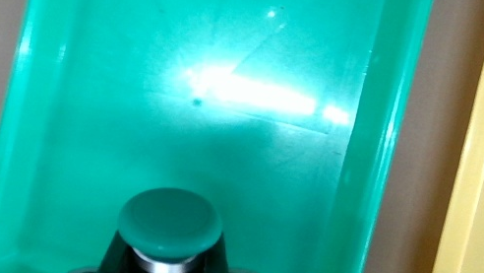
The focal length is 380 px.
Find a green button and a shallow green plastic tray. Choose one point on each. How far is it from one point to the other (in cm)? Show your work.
Green button: pixel (168, 223), depth ≈ 13.9 cm
Shallow green plastic tray: pixel (218, 45), depth ≈ 26.4 cm
Difference across the image ≈ 9.1 cm
Depth difference = 26.4 - 13.9 = 12.5 cm
Total distance = sqrt(difference across the image^2 + depth difference^2) = sqrt(9.1^2 + 12.5^2) = 15.5 cm
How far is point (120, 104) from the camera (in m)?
0.273
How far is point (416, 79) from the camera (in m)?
0.249
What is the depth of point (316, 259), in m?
0.255
